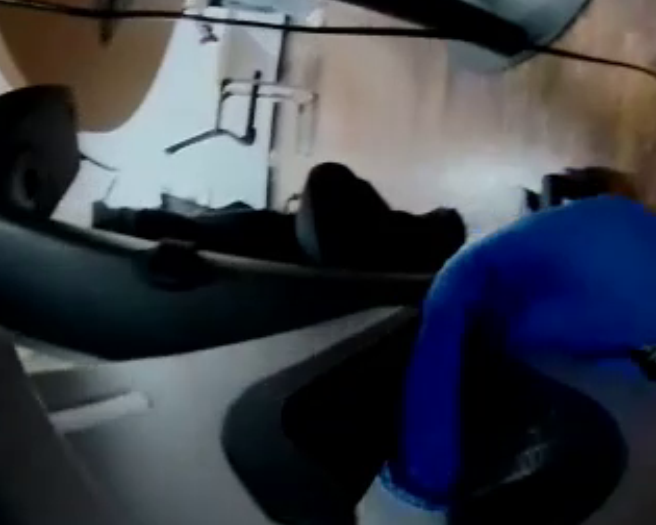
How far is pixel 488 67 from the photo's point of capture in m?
0.540

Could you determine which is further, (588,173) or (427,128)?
(427,128)

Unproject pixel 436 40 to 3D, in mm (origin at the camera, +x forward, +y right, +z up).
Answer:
(712, 282, 628)

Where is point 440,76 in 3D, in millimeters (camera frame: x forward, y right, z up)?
(717, 289, 503)

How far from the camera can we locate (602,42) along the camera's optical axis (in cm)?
28.7

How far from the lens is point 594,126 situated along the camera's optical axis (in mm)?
351

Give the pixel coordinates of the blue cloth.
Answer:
(544, 280)

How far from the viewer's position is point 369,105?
3.863ft

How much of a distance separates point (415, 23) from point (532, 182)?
37.7 centimetres

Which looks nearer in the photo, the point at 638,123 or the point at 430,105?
the point at 638,123

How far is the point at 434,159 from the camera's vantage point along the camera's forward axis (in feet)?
2.622

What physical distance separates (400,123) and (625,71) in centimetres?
73.9

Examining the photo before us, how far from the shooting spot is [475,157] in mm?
636

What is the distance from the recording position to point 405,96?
0.911m

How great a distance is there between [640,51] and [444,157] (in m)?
0.538

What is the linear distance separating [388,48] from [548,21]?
75.1 cm

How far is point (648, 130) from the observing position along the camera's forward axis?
0.270 meters
